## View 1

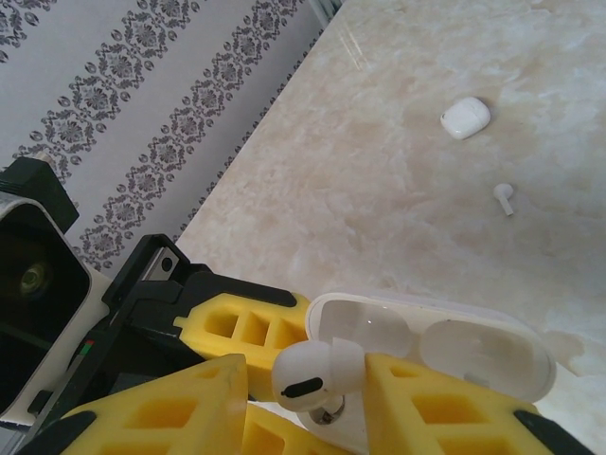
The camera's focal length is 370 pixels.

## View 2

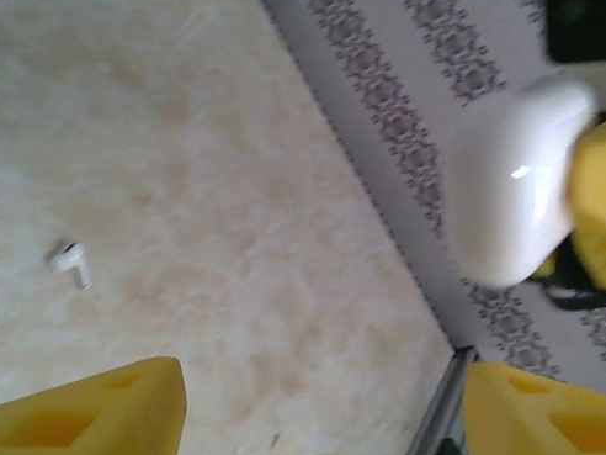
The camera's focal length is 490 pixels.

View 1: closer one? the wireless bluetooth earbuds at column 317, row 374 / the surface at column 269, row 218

wireless bluetooth earbuds at column 317, row 374

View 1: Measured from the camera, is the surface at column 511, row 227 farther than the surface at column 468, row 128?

no

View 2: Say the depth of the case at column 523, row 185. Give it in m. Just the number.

0.099

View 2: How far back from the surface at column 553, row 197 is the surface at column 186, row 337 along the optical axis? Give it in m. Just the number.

0.282

